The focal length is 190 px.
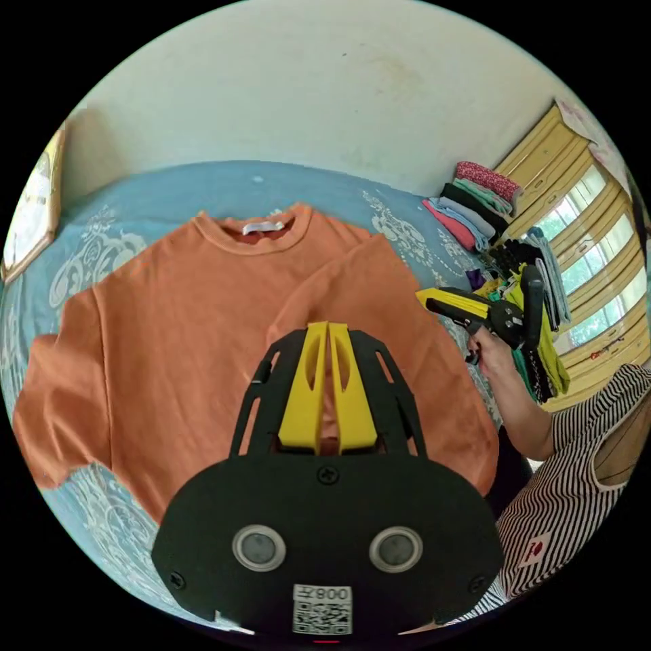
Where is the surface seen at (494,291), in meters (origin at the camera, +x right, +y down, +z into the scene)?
(0.673, -0.156, 0.582)

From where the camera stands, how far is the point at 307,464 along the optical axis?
50mm

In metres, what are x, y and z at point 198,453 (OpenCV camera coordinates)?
(-0.192, 0.182, 0.207)

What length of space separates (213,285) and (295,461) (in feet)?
1.15

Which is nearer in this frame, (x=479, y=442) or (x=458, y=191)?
(x=479, y=442)

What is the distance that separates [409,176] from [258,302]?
1.28 meters

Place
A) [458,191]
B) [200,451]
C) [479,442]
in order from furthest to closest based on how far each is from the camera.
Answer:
[458,191], [479,442], [200,451]

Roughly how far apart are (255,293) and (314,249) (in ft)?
0.60

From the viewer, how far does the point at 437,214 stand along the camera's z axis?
40.36 inches

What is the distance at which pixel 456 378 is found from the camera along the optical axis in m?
0.43

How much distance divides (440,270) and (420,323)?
0.42 metres

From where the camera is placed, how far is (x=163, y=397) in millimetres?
215

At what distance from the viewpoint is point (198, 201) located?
1.195 feet

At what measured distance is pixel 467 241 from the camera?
38.27 inches

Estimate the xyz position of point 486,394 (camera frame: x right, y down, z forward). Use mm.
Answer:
(540, 218, 491)

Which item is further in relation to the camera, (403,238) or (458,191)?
(458,191)

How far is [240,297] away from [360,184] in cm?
84.4

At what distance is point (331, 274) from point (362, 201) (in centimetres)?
50.5

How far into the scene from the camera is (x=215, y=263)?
1.066 feet

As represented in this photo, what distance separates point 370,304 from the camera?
16.06 inches

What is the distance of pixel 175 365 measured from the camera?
9.46 inches

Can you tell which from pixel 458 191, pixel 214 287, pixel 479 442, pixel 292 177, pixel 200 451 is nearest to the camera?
pixel 200 451

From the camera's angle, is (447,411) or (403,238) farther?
(403,238)
